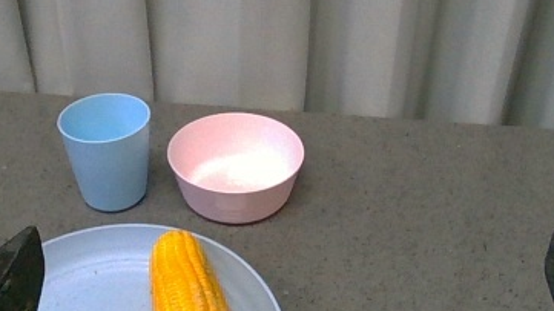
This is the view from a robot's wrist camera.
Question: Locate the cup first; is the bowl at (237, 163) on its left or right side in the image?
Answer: Right

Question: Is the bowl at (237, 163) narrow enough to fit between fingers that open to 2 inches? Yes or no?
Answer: No

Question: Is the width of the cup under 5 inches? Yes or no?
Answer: Yes

